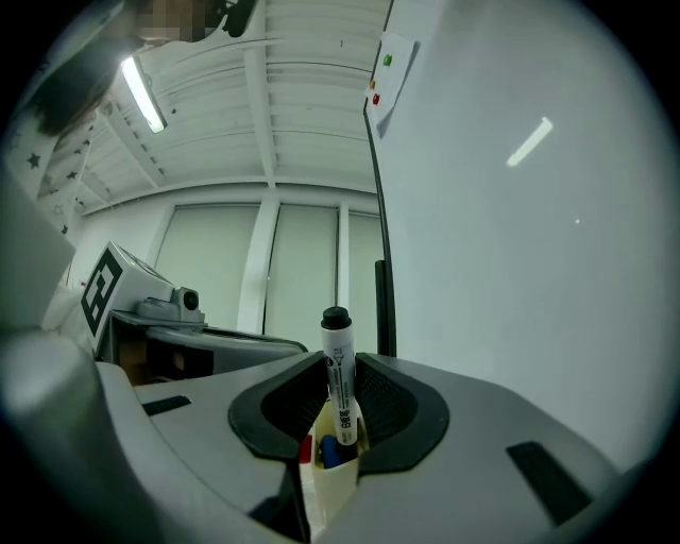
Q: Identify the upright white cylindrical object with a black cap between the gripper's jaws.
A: It is a whiteboard marker.
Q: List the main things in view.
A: Marker, gripper jaws, whiteboard, paper with magnets, ceiling light, tall window-like panels, black-and-white fiducial tag
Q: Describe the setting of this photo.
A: Indoor room beside a whiteboard
Q: How far off is the panelled ceiling at (x=265, y=129) from whoever took this picture? In m, please. A rough figure will do. Digits only.
A: 1.2
